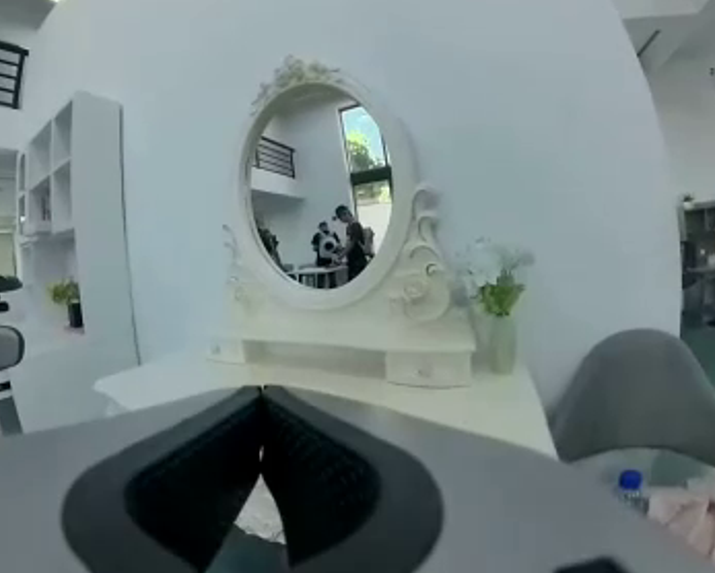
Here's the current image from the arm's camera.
### I want to know how far pixel column 27, row 304 is from the camera. In centimeters, please. Reply in plain English.
From where the picture was taken, pixel column 27, row 304 is about 118.6cm away.

### I want to know how far pixel column 454, row 217 is from the camera. In centimeters, please. Reply in plain English.
From where the picture was taken, pixel column 454, row 217 is about 74.7cm away.

### I want to know how far pixel column 530, row 240 is from the camera. In centimeters, please. Reply in plain English.
From where the picture was taken, pixel column 530, row 240 is about 71.4cm away.

### I want to know how far pixel column 15, row 336 is from the camera. In centimeters, please. Reply in plain English.
From where the picture was taken, pixel column 15, row 336 is about 11.1cm away.

### I want to know how far pixel column 209, row 174 is from the camera. In centimeters, please. Reply in plain English.
From where the picture was taken, pixel column 209, row 174 is about 93.7cm away.

### I want to know how far pixel column 161, row 260 is from the camera. In centimeters, please. Reply in plain English.
From where the picture was taken, pixel column 161, row 260 is about 109.1cm away.

